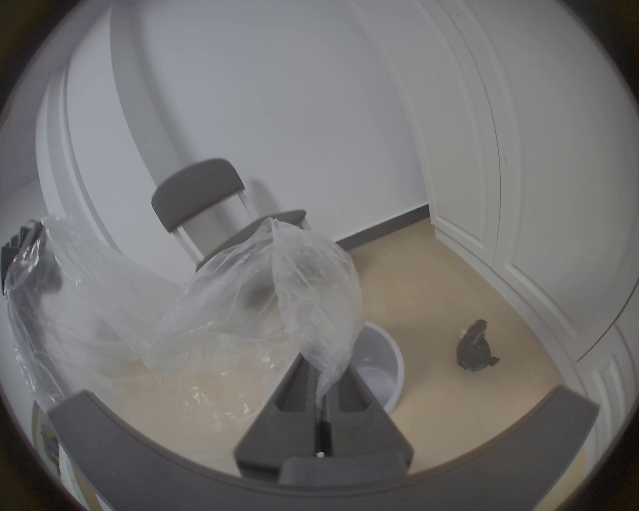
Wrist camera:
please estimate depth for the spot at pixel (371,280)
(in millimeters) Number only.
765
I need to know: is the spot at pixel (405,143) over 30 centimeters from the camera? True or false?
true
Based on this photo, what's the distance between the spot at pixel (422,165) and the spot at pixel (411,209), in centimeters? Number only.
35.5
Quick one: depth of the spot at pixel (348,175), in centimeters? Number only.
83.2
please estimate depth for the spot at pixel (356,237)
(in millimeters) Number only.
1005
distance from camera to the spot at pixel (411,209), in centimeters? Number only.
92.5
